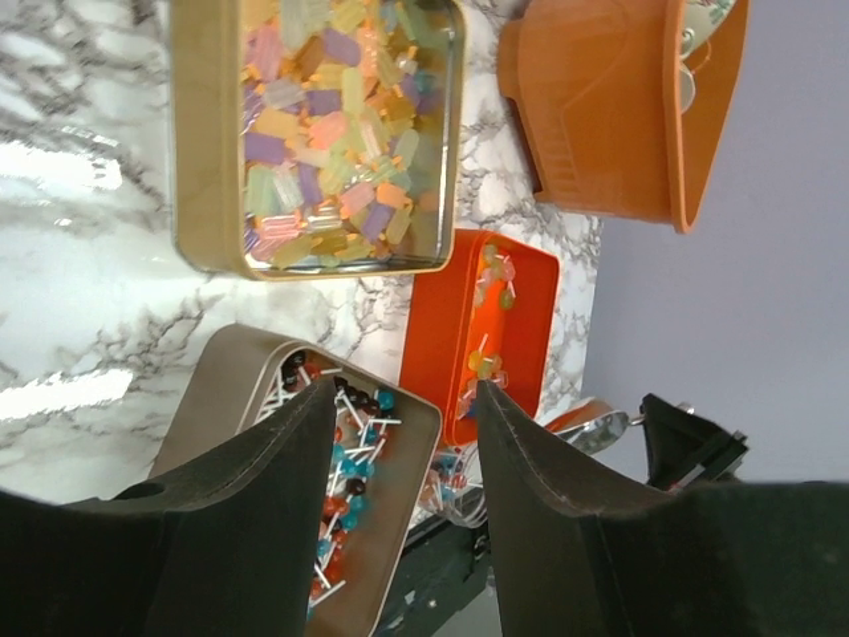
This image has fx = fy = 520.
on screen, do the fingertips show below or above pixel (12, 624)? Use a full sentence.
In the image, the fingertips are above pixel (12, 624).
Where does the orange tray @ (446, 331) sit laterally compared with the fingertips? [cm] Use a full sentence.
Relative to the jaws, the side-to-side position of the orange tray @ (446, 331) is 2.2 cm to the right.
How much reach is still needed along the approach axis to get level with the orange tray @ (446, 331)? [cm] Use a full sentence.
To be level with the orange tray @ (446, 331), the gripper must still advance 19.0 cm.
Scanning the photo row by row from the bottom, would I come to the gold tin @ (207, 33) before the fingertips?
No.
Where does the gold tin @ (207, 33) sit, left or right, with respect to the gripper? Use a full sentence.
Aligning the TCP with the gold tin @ (207, 33) requires a shift to the left.
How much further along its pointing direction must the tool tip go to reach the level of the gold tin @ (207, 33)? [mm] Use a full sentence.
For the fingertips to be even with the gold tin @ (207, 33), the arm must advance 169 mm.
